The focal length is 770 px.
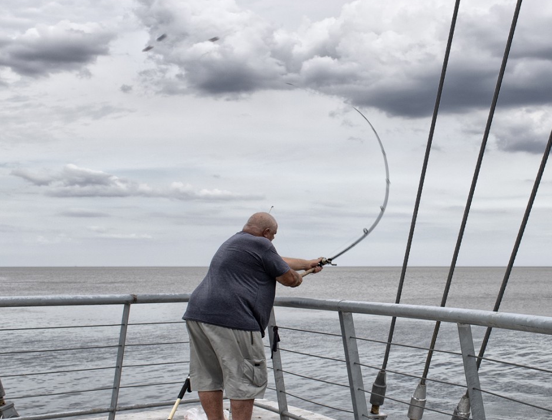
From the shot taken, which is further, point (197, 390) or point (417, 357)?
point (417, 357)

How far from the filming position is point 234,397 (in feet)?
15.3

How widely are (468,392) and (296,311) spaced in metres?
50.0

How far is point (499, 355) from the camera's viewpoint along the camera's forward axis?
2271cm

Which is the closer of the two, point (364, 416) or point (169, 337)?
point (364, 416)

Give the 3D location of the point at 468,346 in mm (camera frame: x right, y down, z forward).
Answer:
(879, 622, 3572)

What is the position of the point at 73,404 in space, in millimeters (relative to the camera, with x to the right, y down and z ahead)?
(-3714, 3585, 14158)

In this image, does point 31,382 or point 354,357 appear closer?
point 354,357

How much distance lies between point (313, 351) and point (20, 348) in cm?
901

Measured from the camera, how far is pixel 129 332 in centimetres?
2987

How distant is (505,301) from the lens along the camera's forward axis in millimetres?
58724

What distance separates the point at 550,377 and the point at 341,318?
51.3 ft

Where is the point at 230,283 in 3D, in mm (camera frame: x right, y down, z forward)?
(-278, 452, 4746)

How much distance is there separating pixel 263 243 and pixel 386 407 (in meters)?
9.70

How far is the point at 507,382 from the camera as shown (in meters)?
17.7

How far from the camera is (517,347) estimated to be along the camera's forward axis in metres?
24.7

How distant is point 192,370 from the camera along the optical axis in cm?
492

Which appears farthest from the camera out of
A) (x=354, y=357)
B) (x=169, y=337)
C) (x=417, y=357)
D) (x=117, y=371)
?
(x=169, y=337)

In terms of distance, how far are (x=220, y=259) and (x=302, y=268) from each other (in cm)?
65

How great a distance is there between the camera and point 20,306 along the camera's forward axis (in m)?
4.94

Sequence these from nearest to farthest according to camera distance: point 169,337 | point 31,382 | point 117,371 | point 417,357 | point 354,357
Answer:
point 354,357 < point 117,371 < point 31,382 < point 417,357 < point 169,337

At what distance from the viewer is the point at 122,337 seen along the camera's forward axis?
5.51 metres

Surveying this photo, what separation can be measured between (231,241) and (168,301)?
3.57ft
